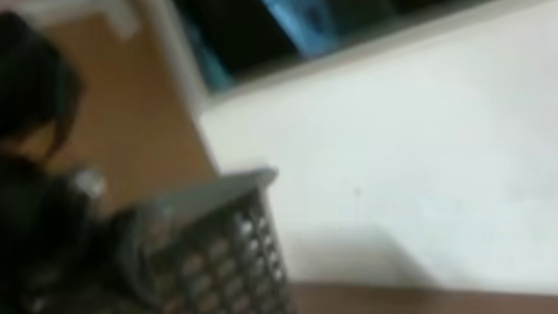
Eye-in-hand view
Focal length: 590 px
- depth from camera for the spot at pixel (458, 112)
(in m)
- It's about 0.725 m away.
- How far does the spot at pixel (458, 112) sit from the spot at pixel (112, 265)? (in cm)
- Roughly 48.3 cm in a straight line.
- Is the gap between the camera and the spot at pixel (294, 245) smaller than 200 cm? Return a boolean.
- true
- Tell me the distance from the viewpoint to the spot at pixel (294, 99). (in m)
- Depth: 0.947 m.
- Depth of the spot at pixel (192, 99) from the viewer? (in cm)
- 119.8 cm.
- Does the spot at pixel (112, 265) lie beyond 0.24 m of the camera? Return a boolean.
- true
